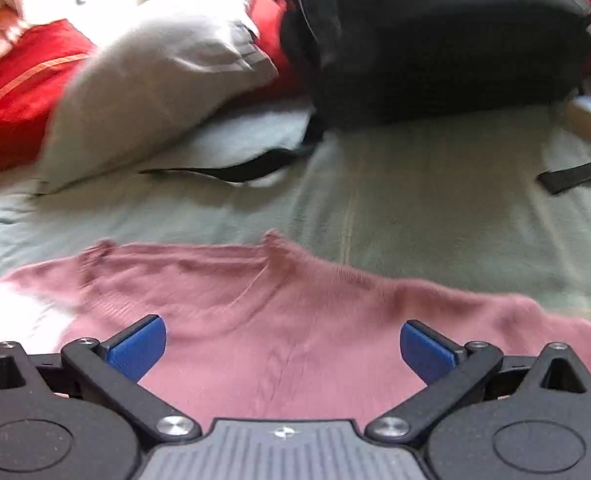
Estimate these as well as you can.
In three-dimensional space, how far apart are pixel (418,116) and pixel (321,399)? Answer: 0.310 meters
I'm wondering how far pixel (359,380) is from pixel (542,100). Answer: 0.384 meters
What's the range from the camera to pixel (341,19)? Answer: 0.265 meters
How far away from the viewer does pixel (418,116) sit? Answer: 0.362 meters
Find the difference in distance from the camera, pixel (0,200) versus pixel (542,100). Answer: 0.231 meters
Is pixel (359,380) nearer than 0.09 meters to the camera or not? (Y/N) Answer: N
For this image, determine the depth of pixel (321,399). Answer: 0.167 meters
What is the Euclidean distance between pixel (341,19) and pixel (188,304)? Answer: 0.257 meters
